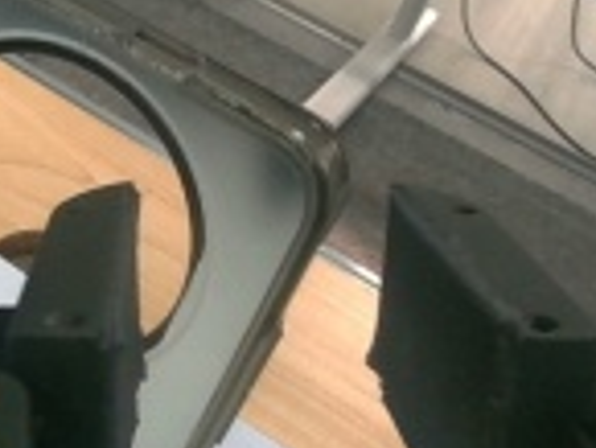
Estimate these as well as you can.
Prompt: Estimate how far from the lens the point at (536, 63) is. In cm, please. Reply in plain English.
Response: The point at (536, 63) is at a depth of 182.3 cm.

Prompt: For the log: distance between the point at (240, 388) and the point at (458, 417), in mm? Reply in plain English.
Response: Taking depth into account, the point at (240, 388) and the point at (458, 417) are 55 mm apart.

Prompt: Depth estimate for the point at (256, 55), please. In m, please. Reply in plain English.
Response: Looking through the camera, the point at (256, 55) is about 1.566 m away.

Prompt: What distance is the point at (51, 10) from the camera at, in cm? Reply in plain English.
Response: The distance from the camera to the point at (51, 10) is 11.7 cm.

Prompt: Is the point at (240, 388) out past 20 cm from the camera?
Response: no

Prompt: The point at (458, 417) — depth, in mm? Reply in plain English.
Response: The camera is separated from the point at (458, 417) by 85 mm.

